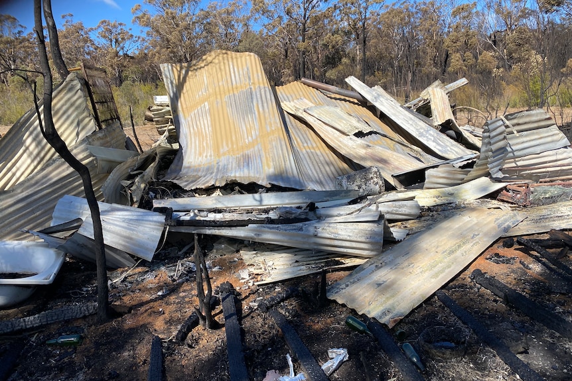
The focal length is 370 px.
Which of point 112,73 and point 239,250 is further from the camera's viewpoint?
point 112,73

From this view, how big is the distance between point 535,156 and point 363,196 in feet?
6.49

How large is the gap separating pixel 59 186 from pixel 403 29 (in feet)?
68.2

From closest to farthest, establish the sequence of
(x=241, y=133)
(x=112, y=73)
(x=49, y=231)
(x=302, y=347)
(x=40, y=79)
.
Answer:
1. (x=302, y=347)
2. (x=49, y=231)
3. (x=241, y=133)
4. (x=40, y=79)
5. (x=112, y=73)

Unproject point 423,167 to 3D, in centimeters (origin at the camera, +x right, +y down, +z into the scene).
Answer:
(179, -29, 477)

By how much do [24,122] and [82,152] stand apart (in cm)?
77

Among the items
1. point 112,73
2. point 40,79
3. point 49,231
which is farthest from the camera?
point 112,73

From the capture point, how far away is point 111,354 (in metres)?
2.51

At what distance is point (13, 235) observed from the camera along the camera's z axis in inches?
165

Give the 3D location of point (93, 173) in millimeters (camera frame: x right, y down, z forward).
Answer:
(-2486, -222, 4730)

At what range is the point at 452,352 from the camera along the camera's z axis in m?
2.21

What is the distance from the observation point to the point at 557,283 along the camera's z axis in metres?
2.90

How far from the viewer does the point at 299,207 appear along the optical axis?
155 inches

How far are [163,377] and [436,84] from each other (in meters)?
7.09

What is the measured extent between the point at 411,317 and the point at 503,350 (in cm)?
60

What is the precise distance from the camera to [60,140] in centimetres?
221

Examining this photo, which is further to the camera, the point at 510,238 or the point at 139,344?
the point at 510,238

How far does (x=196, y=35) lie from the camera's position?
22078mm

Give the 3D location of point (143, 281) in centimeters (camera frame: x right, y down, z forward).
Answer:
(-137, 87, 351)

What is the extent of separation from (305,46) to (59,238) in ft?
52.9

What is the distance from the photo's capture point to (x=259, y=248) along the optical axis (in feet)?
12.2

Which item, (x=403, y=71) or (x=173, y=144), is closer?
(x=173, y=144)

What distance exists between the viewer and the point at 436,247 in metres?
3.34
